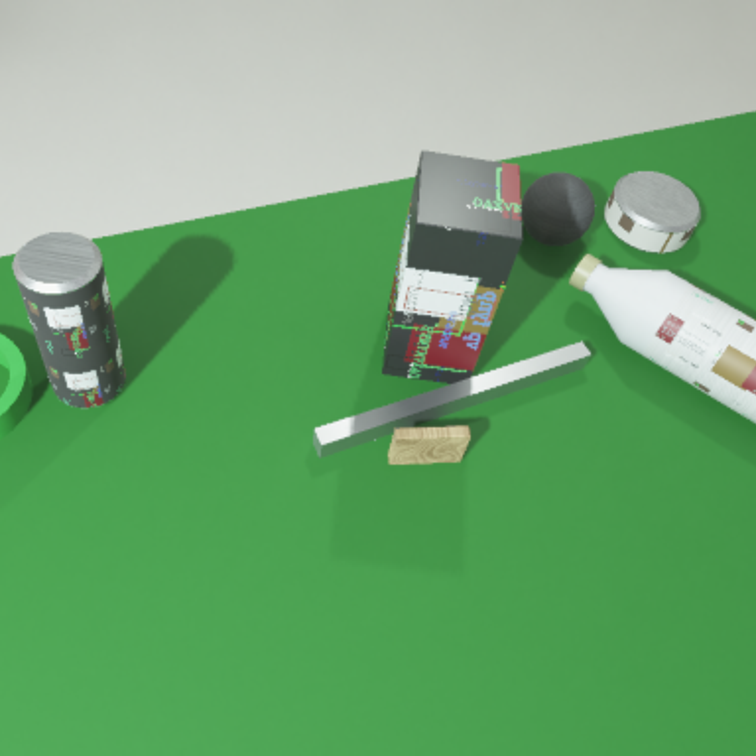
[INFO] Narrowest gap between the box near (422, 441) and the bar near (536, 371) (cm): 1.6
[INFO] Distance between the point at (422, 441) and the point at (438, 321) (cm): 8.9
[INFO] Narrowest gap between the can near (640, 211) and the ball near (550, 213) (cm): 3.2
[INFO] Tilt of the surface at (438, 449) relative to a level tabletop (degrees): 90
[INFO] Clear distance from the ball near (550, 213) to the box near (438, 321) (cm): 10.6
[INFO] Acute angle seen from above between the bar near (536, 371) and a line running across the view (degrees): 26
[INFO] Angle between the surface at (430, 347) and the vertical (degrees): 0
